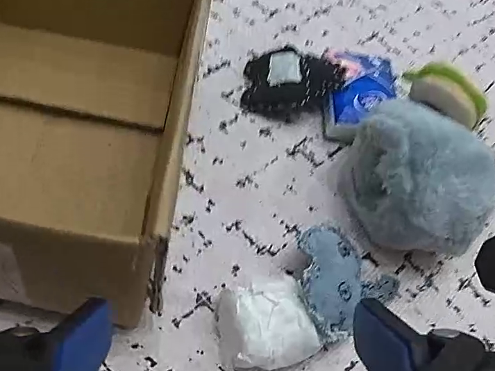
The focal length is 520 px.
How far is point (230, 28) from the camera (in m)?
0.365
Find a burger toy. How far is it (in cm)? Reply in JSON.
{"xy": [445, 86], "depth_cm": 27.2}
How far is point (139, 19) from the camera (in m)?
0.313
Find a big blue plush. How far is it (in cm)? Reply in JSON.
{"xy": [420, 178], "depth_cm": 23.8}
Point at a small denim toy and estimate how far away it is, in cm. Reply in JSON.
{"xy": [330, 276], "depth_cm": 24.2}
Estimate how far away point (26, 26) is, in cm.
31.7
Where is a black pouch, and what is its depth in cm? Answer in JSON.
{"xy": [281, 75], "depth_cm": 33.1}
